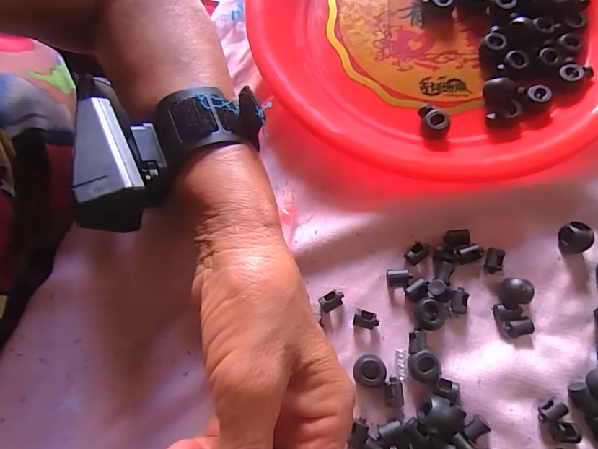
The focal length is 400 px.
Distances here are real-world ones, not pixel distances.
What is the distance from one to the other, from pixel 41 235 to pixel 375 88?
0.234m

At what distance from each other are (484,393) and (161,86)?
242 millimetres

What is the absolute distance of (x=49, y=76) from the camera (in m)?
0.313

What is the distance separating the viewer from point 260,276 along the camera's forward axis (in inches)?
6.56

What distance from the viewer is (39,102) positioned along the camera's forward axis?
0.294 m

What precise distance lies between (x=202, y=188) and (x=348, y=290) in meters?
0.104

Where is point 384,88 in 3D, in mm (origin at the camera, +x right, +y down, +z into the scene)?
(59, -93, 272)

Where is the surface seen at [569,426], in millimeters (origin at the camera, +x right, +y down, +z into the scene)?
(142, 106, 199)

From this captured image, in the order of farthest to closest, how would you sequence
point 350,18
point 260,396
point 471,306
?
point 350,18 → point 471,306 → point 260,396

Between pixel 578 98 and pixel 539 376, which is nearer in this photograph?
pixel 539 376

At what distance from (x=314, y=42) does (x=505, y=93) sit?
0.445 feet

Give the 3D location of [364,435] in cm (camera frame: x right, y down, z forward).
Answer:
(3.5, 11.2, 21.2)

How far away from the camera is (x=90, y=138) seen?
0.212 m

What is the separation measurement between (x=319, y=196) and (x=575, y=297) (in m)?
0.162

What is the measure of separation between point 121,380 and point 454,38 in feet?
0.996

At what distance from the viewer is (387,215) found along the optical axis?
24.0 centimetres

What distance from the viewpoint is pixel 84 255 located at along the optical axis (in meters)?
0.258

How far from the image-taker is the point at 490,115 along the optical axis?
24.9 centimetres

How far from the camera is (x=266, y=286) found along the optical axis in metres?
0.165

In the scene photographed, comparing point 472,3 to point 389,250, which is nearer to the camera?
point 389,250

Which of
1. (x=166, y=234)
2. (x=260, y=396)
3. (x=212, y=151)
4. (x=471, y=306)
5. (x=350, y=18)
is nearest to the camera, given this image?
(x=260, y=396)

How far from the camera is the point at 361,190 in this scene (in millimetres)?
244
